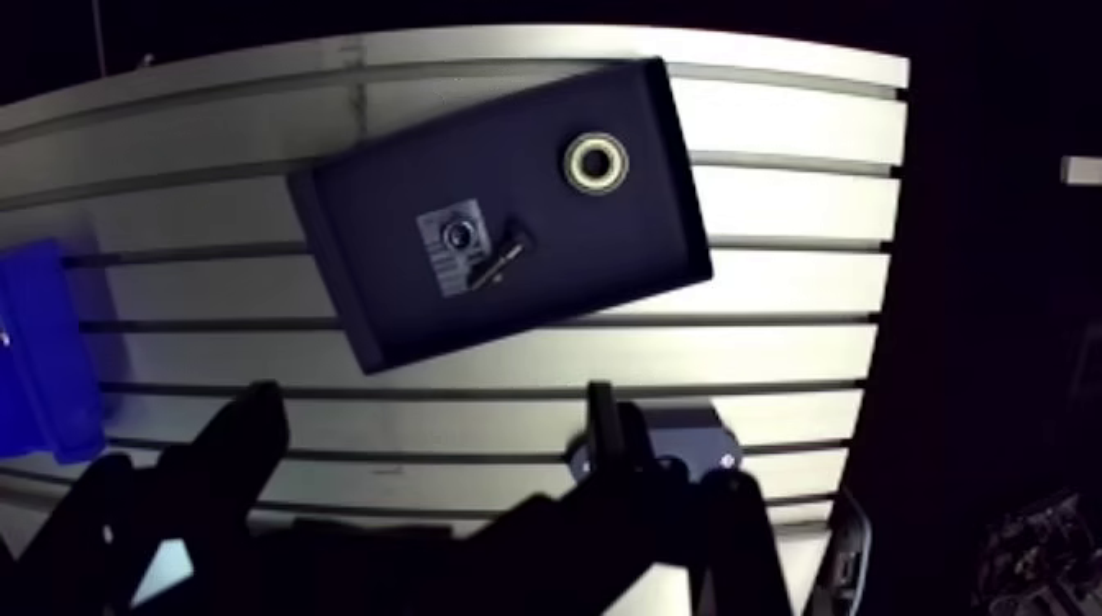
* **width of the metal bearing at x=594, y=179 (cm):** 3.4
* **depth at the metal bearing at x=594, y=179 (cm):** 33.0
